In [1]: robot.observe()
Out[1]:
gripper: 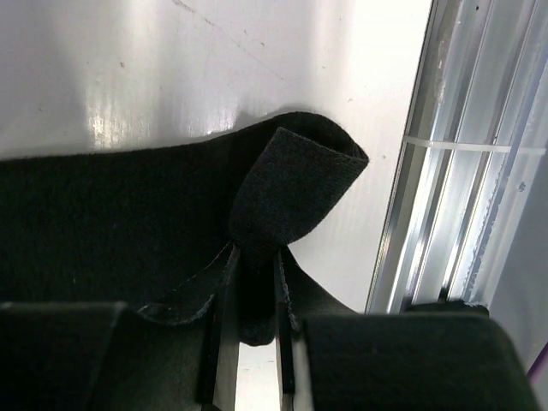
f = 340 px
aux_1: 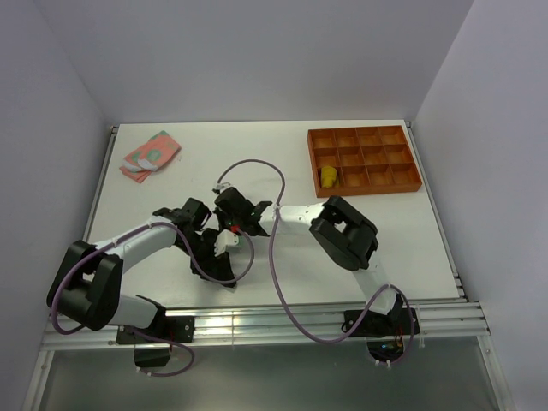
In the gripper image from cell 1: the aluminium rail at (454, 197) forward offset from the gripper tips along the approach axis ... 53 millimeters.
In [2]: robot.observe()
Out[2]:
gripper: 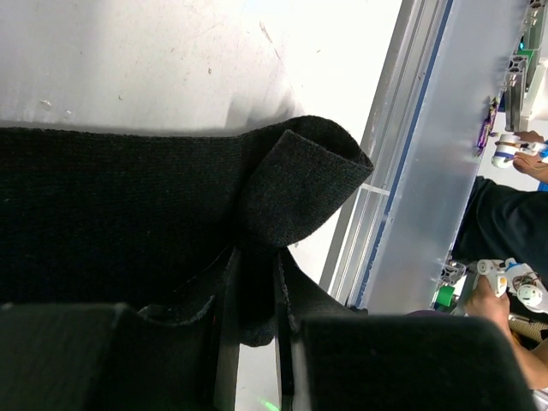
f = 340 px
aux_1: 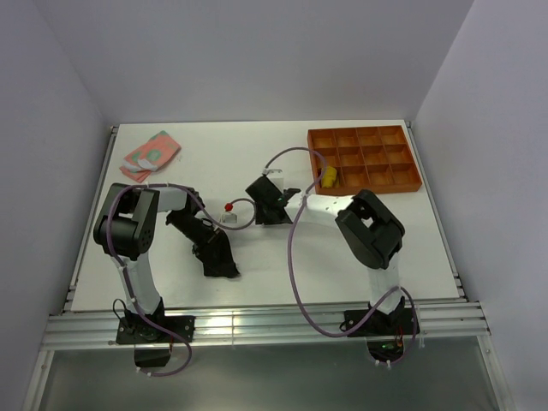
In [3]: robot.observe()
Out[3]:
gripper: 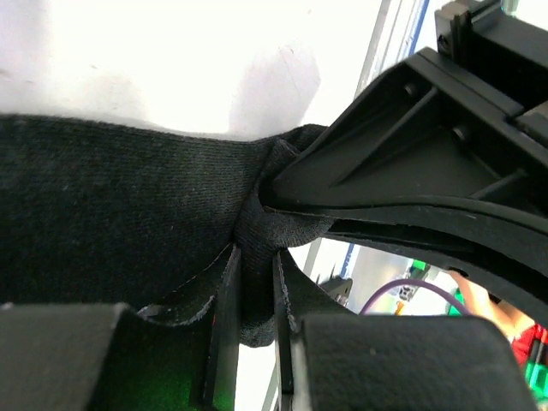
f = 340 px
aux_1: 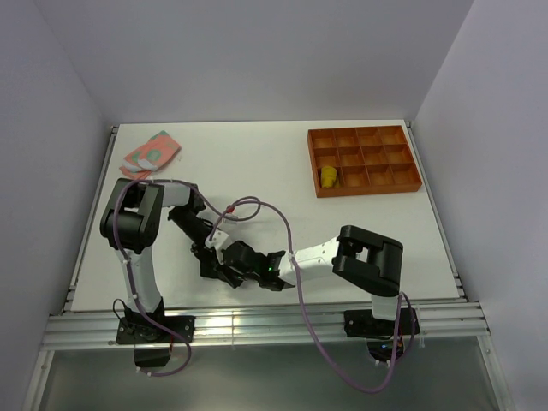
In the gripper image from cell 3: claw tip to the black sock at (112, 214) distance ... 70 millimeters.
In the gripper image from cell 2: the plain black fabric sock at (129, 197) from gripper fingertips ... 66 millimeters.
